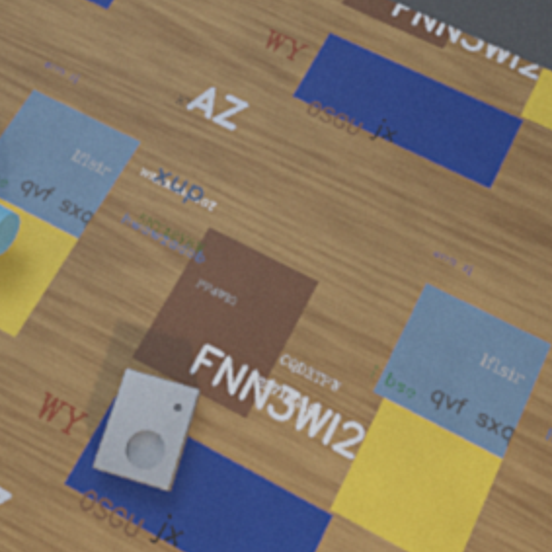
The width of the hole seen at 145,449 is 23 mm.
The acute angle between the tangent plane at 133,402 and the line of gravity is 90°.
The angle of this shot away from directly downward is 20°.
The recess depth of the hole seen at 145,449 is 7 mm.
